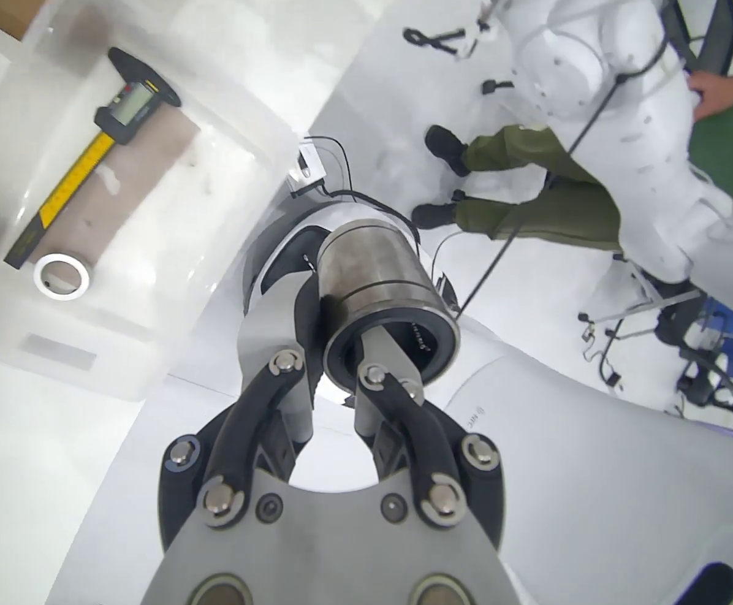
Tell which is farther away: the surface at (421, 49) or the surface at (550, 214).

The surface at (421, 49) sits farther back.

Determine whether the surface at (617, 573) is positioned farther from the camera than the surface at (438, 215).

No

Could you estimate how far the surface at (245, 211) is from the camera? [millimetres]

Around 338 millimeters.

What's the camera depth reading for the surface at (483, 207)? [millimetres]

Around 1146 millimeters.

Depth of the surface at (188, 395) from the viewer? [millimetres]

Roughly 1153 millimeters from the viewpoint.

What's the length of the vector from the surface at (188, 395) to the surface at (483, 207)? [millimetres]

About 1403 millimeters.

Measure how far the surface at (550, 214) and the surface at (617, 573) are from each other. [millimetres]

The distance is about 878 millimeters.

